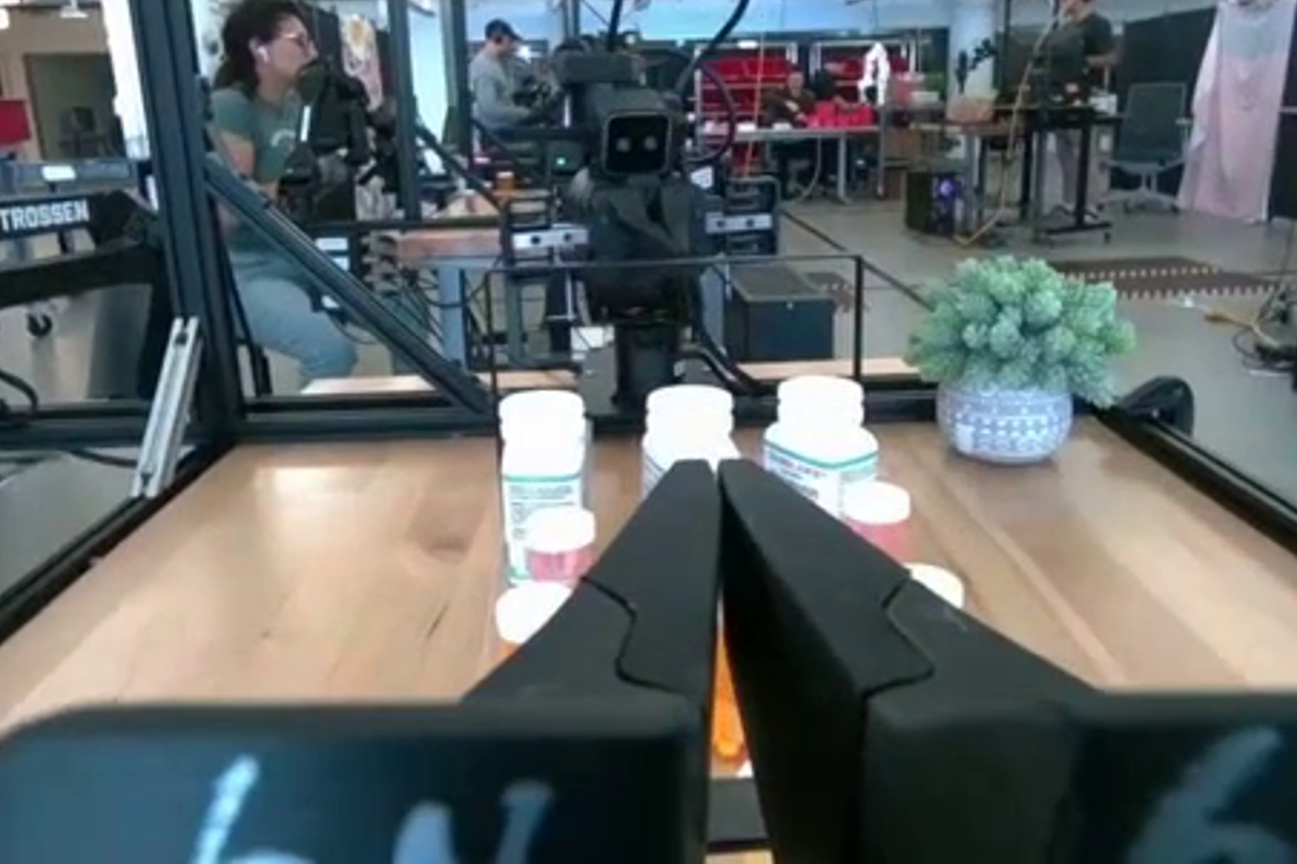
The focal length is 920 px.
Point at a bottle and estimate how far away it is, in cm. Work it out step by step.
Location: (822, 452)
Endpoints: (764, 446), (876, 446)
Size in pixels = 876 - 764 = 112 px
Real size ≈ 5.3 cm
Depth = focal length * real size / size in pixels = 920 * 5.3 / 112 = 43.5 cm
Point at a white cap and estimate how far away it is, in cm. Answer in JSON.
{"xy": [879, 503], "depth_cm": 36.6}
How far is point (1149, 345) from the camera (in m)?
4.107
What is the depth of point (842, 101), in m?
5.057
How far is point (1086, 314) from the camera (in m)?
0.633
